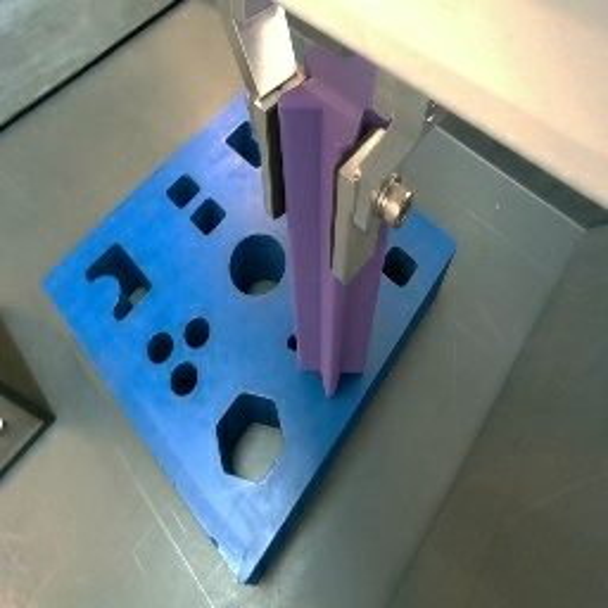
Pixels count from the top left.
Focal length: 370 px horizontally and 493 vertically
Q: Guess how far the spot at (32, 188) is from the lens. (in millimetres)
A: The depth is 389 millimetres.
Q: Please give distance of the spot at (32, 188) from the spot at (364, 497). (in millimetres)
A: About 403 millimetres apart.
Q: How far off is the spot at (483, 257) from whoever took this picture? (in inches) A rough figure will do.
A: The depth is 13 inches.
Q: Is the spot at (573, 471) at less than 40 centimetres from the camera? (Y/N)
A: Y
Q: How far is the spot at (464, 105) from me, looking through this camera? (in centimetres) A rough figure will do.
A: Estimated at 7 centimetres.
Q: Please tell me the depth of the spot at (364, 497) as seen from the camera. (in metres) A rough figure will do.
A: 0.26 metres, roughly.
